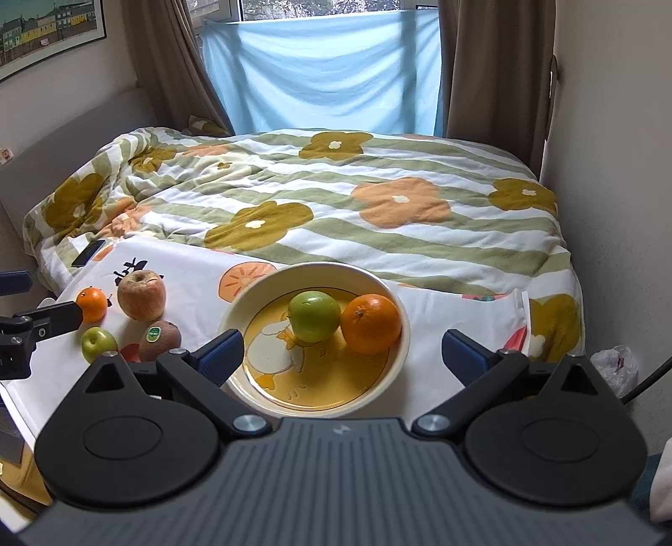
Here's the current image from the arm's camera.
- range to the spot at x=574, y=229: 865 mm.
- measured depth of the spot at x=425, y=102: 1388 mm.
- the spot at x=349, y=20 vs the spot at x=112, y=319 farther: The spot at x=349, y=20.
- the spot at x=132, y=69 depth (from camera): 1324 mm.
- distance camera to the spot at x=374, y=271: 677 mm.
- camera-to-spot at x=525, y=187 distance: 872 mm.
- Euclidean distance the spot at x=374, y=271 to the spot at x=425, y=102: 1129 mm.
